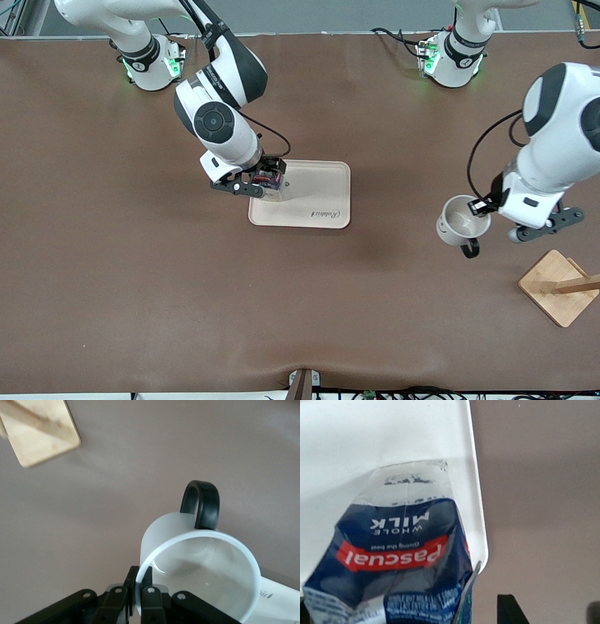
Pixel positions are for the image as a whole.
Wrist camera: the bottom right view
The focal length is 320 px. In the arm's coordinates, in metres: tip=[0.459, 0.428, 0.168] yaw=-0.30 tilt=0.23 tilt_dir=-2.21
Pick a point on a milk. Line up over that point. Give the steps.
Milk: at (394, 557)
Spot straight below the gripper: (424, 490)
Error right in the image ≈ -0.001 m
Error up in the image ≈ 0.034 m (measured parallel to the ground, though from here the point appears below the landing spot)
Image right, in the arm's axes = (cos(yaw), sin(yaw)) = (cos(-0.30), sin(-0.30)) = (0.955, -0.296)
Image up, in the arm's axes = (-sin(yaw), cos(yaw)) = (0.296, 0.955)
Move = error right · image right + error up · image up = -0.001 · (0.955, -0.296) + 0.034 · (0.296, 0.955) = (0.009, 0.033) m
New position = tip + move = (0.459, 0.428) + (0.009, 0.033) = (0.468, 0.461) m
Distance to move = √(0.009² + 0.033²) = 0.034 m
Already lined up (within 0.02 m)? 0.034 ≥ 0.02, so no
